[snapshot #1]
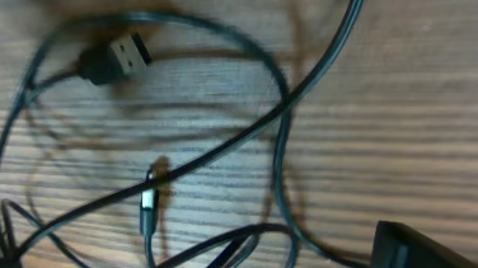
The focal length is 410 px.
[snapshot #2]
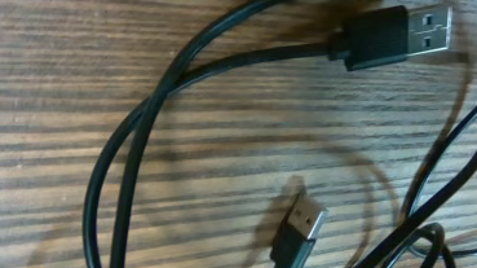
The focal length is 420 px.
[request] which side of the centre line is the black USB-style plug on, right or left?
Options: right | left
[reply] right
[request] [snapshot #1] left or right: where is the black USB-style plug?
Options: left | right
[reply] left
